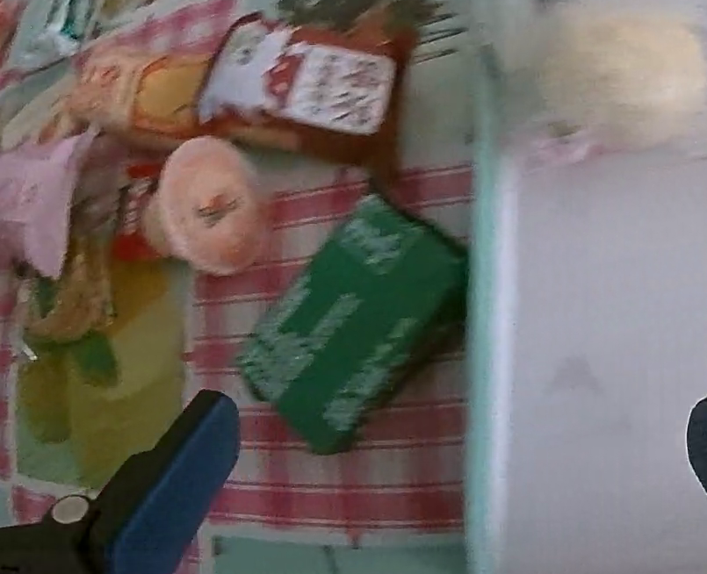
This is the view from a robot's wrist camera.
depth from camera for the spot at pixel column 535, row 381
A. 325 millimetres
B. 150 millimetres
C. 221 millimetres
=> B. 150 millimetres
What is the depth separation between the spot at pixel column 452, row 530 and the spot at pixel column 197, row 345, the farther of the two?
A. 22 millimetres
B. 10 millimetres
C. 45 millimetres
D. 5 millimetres
=> C. 45 millimetres
does the spot at pixel column 616, row 372 sit closer to the lens than the spot at pixel column 277, row 259 does
A. No
B. Yes
=> B. Yes
What's the camera depth reading for the spot at pixel column 326, row 183?
A. 137 millimetres
B. 195 millimetres
=> B. 195 millimetres
depth from camera for the spot at pixel column 68, row 389
A. 811 millimetres
B. 213 millimetres
C. 416 millimetres
=> B. 213 millimetres
Quick check: how far is the spot at pixel column 326, row 183 from the spot at pixel column 535, row 381?
A. 101 millimetres
B. 230 millimetres
C. 347 millimetres
D. 153 millimetres
=> A. 101 millimetres
Estimate, in the real 3D scene, the distance from the spot at pixel column 197, row 345 to the spot at pixel column 68, row 389.
A. 34 millimetres
B. 75 millimetres
=> B. 75 millimetres
